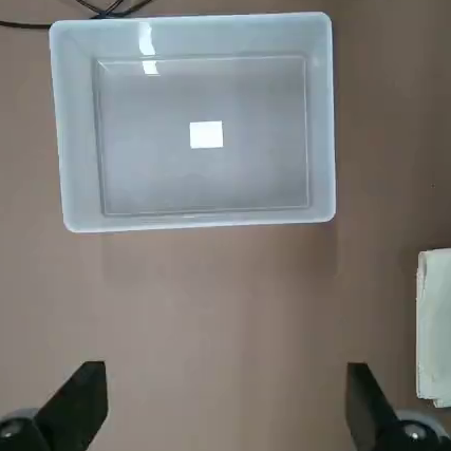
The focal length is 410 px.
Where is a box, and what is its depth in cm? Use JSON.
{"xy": [323, 126], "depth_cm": 49.8}
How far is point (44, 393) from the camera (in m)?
0.602
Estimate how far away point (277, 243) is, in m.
0.589
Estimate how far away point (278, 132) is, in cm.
57.7
